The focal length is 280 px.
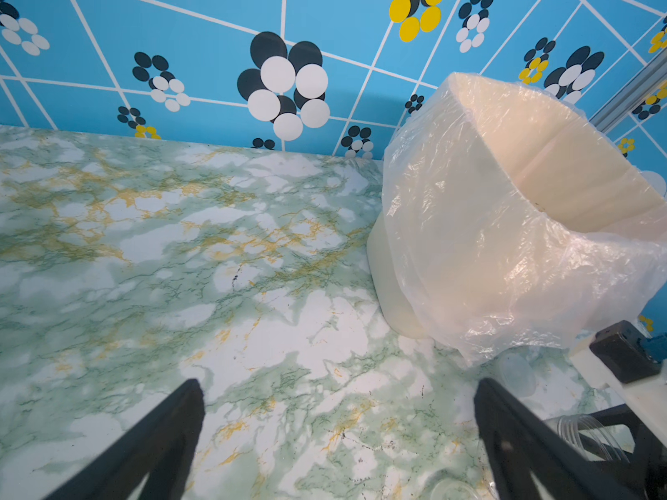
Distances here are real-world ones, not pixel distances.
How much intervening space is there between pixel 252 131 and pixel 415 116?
1.149 feet

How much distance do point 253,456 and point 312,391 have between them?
0.273ft

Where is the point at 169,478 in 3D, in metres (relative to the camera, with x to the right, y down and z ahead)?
(-0.047, 0.061, 0.083)

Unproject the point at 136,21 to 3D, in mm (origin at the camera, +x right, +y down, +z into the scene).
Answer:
(-258, -280, 352)

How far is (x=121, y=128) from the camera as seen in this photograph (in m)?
0.461

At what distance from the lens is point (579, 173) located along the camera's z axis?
330 mm

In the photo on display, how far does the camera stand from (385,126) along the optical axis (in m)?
0.572

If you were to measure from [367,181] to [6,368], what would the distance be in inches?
21.21

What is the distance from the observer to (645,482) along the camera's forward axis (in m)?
0.208

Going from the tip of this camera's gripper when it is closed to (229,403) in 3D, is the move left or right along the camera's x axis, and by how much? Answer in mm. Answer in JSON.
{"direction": "left", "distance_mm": 113}

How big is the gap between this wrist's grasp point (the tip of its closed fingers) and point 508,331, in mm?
186

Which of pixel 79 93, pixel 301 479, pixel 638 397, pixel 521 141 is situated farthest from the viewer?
pixel 79 93

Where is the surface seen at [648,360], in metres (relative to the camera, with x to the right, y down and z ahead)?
(0.227, 0.075, 0.205)

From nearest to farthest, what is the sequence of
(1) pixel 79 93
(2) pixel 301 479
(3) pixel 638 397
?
(3) pixel 638 397
(2) pixel 301 479
(1) pixel 79 93

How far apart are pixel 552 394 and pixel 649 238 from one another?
291mm

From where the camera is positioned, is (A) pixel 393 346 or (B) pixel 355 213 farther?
(B) pixel 355 213

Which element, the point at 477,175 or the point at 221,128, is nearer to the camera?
the point at 477,175

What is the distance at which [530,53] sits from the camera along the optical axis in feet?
1.645

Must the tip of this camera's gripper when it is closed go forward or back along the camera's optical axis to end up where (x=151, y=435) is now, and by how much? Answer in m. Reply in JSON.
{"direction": "back", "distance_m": 0.024}

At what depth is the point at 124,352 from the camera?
308mm

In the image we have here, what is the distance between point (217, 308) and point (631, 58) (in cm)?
89.2

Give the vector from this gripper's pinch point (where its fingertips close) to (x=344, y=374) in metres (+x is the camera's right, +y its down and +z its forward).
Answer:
(0.014, 0.102, 0.267)

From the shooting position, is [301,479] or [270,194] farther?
[270,194]

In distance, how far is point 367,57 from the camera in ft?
1.483

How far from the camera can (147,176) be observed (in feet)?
1.393

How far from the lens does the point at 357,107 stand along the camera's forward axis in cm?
52.3

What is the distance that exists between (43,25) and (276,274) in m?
0.413
